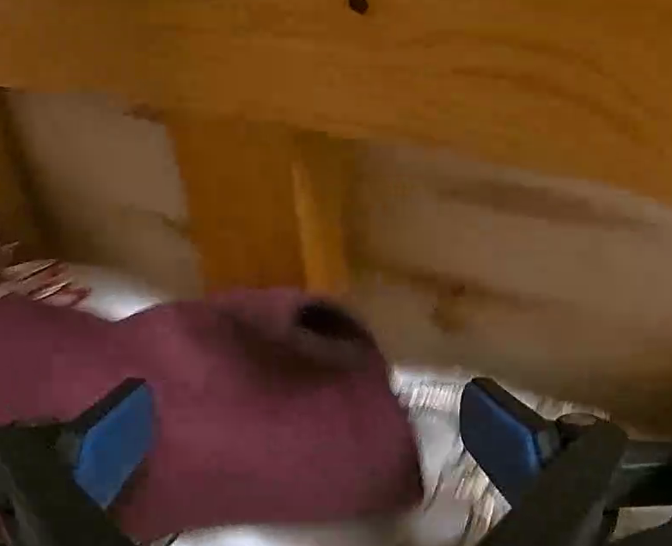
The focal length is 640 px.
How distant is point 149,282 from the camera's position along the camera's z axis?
24.7 cm

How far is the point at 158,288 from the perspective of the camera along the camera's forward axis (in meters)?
0.243

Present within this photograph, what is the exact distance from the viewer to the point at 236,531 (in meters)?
0.161

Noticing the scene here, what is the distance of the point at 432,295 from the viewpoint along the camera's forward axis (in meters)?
0.186

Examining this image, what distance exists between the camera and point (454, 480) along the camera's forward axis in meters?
0.170

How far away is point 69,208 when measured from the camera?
263 millimetres

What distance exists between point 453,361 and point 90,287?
13.2 cm

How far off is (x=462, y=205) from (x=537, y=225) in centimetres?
2.0

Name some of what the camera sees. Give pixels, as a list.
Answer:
- open cuff [321,322]
- wooden footboard [386,43]

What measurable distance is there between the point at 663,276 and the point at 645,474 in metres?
0.085

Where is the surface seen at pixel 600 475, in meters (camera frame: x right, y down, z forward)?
(0.036, 0.028, 0.078)

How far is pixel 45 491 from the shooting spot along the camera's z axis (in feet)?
0.234

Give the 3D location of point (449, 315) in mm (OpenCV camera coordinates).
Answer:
(34, 13, 188)

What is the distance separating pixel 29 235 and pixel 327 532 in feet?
0.640

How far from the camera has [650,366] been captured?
6.67 inches
